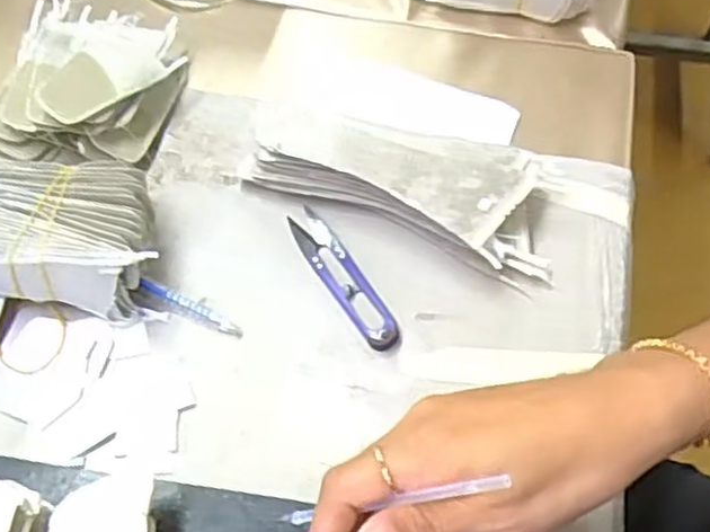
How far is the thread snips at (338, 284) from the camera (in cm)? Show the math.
Endpoints: (289, 215), (388, 351)
Physical span ~ 9.6 cm
Span in pixels = sqrt((388 - 289)**2 + (351 - 215)**2) = 168 px
Focal length ~ 780 px
Depth = focal length * physical span / span in pixels = 780 * 9.6 / 168 = 44.6 cm
